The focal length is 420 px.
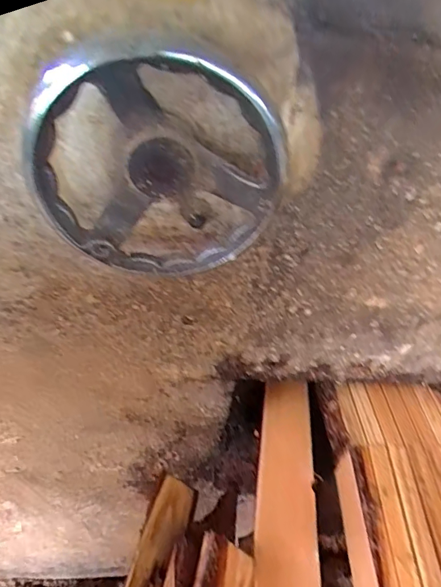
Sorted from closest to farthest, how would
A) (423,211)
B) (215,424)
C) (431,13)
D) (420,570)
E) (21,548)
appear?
1. (431,13)
2. (423,211)
3. (420,570)
4. (215,424)
5. (21,548)

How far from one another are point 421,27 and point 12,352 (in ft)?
1.526

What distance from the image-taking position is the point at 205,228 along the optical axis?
358 mm

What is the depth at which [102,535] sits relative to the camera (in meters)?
0.869

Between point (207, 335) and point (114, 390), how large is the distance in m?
0.147

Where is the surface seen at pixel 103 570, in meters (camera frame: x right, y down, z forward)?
(-0.287, 0.677, 1.033)

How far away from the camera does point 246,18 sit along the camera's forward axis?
0.265 m

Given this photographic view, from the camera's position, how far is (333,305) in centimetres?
43.7

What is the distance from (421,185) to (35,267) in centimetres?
34.1

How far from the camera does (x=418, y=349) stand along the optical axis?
49.6cm

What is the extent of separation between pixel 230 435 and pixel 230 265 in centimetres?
31.6

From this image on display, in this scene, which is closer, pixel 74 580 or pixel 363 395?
pixel 363 395

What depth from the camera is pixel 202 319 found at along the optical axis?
1.462 feet

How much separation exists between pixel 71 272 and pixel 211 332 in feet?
0.521

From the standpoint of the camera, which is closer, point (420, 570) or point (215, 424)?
point (420, 570)

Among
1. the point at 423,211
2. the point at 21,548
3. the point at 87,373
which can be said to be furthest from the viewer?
the point at 21,548

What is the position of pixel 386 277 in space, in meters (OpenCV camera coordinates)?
(0.164, -0.015, 0.417)

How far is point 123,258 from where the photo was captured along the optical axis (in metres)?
0.316

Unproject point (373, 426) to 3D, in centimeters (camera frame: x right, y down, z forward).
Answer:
(18.6, 16.3, 51.5)

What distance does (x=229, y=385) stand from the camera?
531 mm

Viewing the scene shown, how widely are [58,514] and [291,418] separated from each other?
505 mm

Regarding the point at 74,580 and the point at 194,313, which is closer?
the point at 194,313

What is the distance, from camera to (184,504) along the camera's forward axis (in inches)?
19.04
